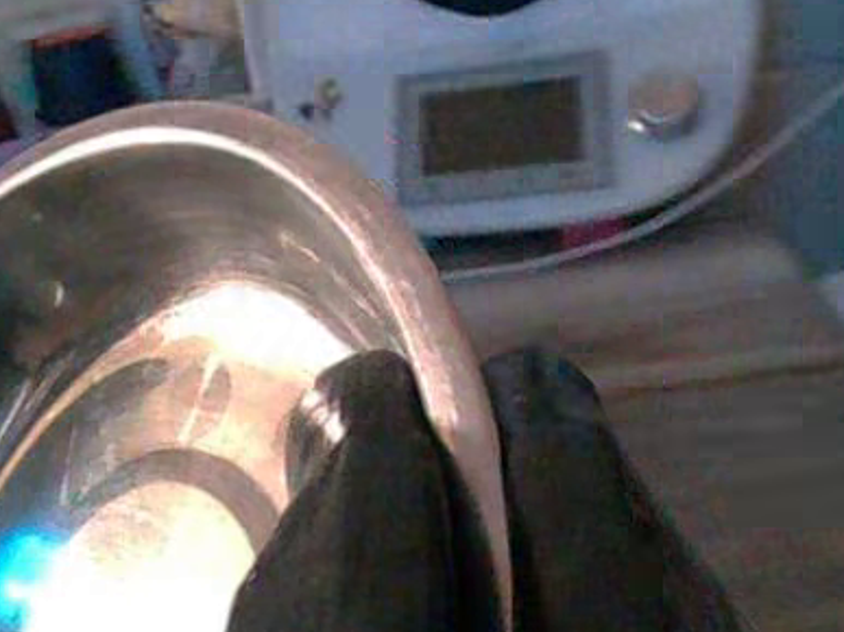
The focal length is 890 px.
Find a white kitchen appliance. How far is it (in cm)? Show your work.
Position in the image: (585, 103)
Endpoints: (269, 32), (760, 32)
Span in pixels = 760 - 269 = 491 px
Real span ≈ 27.1 cm
Distance = focal length * real span / span in pixels = 890 * 27.1 / 491 = 49.1 cm
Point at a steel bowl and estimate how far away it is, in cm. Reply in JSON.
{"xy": [18, 500], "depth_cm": 17.4}
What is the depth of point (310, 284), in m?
0.136
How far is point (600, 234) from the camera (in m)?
0.448
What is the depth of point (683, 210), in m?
0.437
